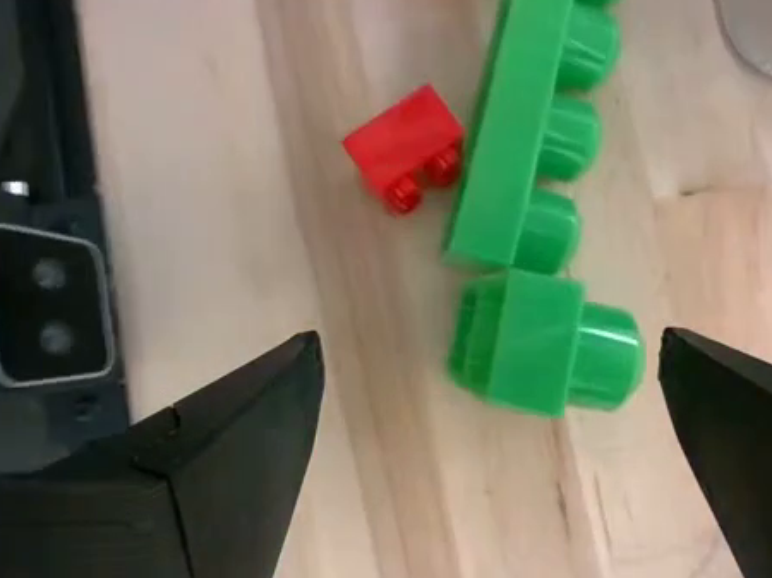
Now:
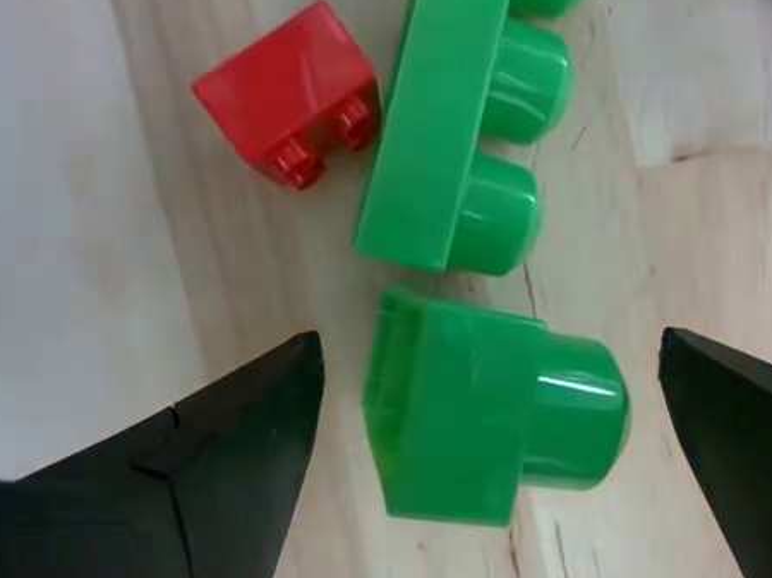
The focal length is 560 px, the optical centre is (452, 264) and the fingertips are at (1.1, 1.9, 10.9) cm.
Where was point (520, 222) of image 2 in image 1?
[565, 236]
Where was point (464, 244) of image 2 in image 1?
[525, 251]
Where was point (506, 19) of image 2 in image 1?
[554, 95]
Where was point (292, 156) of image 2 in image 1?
[406, 189]
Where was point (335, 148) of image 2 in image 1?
[429, 186]
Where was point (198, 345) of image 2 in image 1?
[321, 325]
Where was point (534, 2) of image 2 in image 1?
[573, 82]
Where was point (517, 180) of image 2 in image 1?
[562, 207]
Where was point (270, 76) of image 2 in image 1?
[393, 134]
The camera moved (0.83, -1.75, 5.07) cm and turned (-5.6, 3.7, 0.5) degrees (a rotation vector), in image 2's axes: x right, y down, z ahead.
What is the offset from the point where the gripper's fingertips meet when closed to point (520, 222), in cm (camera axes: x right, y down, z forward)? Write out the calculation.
In image 1: (565, 236)
Lens distortion: small
With the camera's turn undone = (565, 236) rotated by (5.6, -3.7, -0.5) degrees = (528, 180)
Parallax in y = 180 - 222 = -42 px
Pixels from centre = 180 - 264 = -84 px
Depth = (focal length × move down - pixels from centre × move ahead) / parallax = (560 × (-1.75) - (-84) × 5.07) / (-42) = (-980 - (-425.88)) / (-42) = -554.12 / (-42) = 13.2 cm
Right of the camera = (x - centre x) × depth / focal length = (520 - 452) × 13.2 / 560 = 1.6 cm
Down from the camera = (y - centre y) × depth / focal length = (222 - 264) × 13.2 / 560 = -1.0 cm
Offset = (right, down, depth) - fingertips = (1.6, -1.0, 13.2) - (1.1, 1.9, 10.9) = (0.5, -2.9, 2.3) cm
Is that point where the fingertips would close? no
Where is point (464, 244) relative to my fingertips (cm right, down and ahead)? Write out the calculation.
In image 1: (525, 251)
Lens distortion: small
With the camera's turn undone = (525, 251) rotated by (5.6, -3.7, -0.5) degrees = (488, 196)
Parallax in y = 196 - 244 = -48 px
Pixels from centre = 196 - 264 = -68 px
Depth = (focal length × move down - pixels from centre × move ahead) / parallax = (560 × (-1.75) - (-68) × 5.07) / (-48) = (-980 - (-344.76)) / (-48) = -635.24 / (-48) = 13.2 cm
Right of the camera = (x - centre x) × depth / focal length = (464 - 452) × 13.2 / 560 = 0.3 cm
Down from the camera = (y - centre y) × depth / focal length = (244 - 264) × 13.2 / 560 = -0.5 cm
Offset = (right, down, depth) - fingertips = (0.3, -0.5, 13.2) - (1.1, 1.9, 10.9) = (-0.8, -2.4, 2.3) cm
Is that point where the fingertips would close? no
